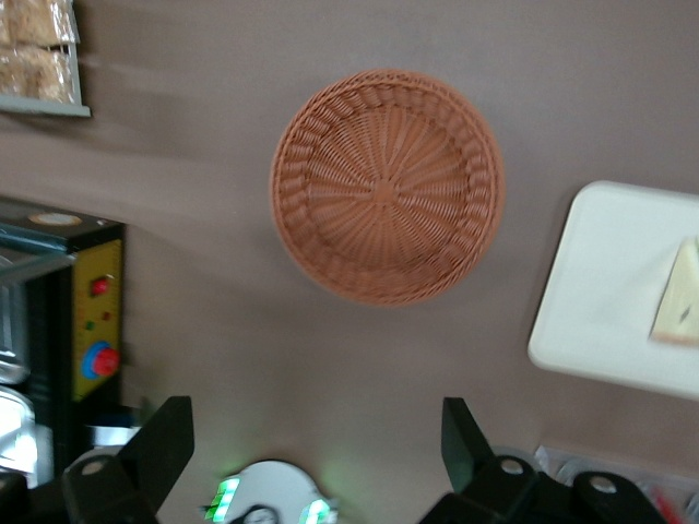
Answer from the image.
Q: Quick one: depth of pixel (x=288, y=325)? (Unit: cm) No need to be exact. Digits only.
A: 66
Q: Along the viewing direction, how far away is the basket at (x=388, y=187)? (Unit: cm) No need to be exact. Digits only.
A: 57
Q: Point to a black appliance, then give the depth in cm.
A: (x=64, y=317), 55 cm
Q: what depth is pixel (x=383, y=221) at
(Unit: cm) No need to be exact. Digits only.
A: 59
